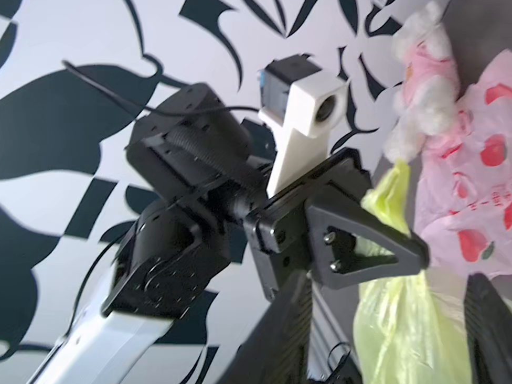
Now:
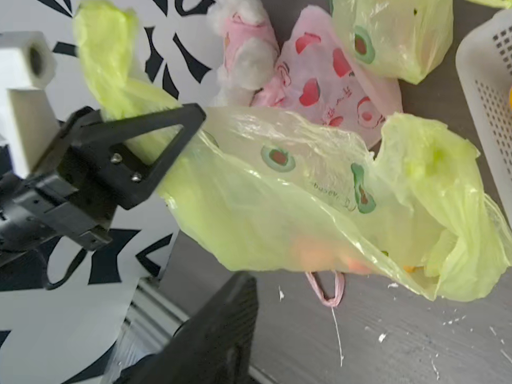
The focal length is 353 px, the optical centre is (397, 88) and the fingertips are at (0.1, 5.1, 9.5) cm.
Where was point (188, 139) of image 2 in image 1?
[397, 275]
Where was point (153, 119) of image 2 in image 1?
[382, 233]
